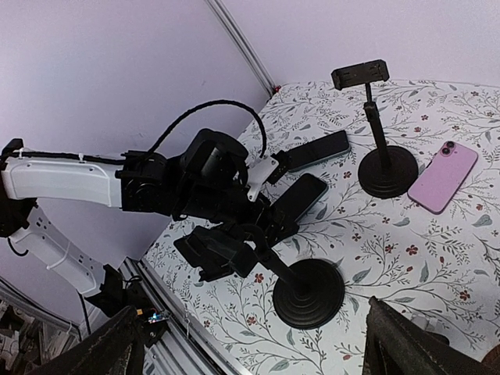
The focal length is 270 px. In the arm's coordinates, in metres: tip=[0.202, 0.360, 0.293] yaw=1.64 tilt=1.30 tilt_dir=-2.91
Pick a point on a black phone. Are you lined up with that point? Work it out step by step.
Black phone: at (308, 189)
Where the gripper would land if lowered vertically: (369, 365)
Error right in the picture ≈ -0.033 m
Error up in the picture ≈ 0.326 m
Picture right, in the arm's axes = (cos(yaw), sin(yaw)) = (cos(1.64), sin(1.64)) = (-0.069, 0.998)
Picture up, in the arm's axes = (-sin(yaw), cos(yaw)) = (-0.998, -0.069)
Move = error right × picture right + error up × picture up = -0.033 × (-0.069, 0.998) + 0.326 × (-0.998, -0.069) = (-0.323, -0.055) m
New position = tip + move = (0.202, 0.360) + (-0.323, -0.055) = (-0.121, 0.305) m
Length of the move = √((-0.323)² + (-0.055)²) = 0.328 m
Lined up (within 0.02 m)? 0.328 ≥ 0.02, so no
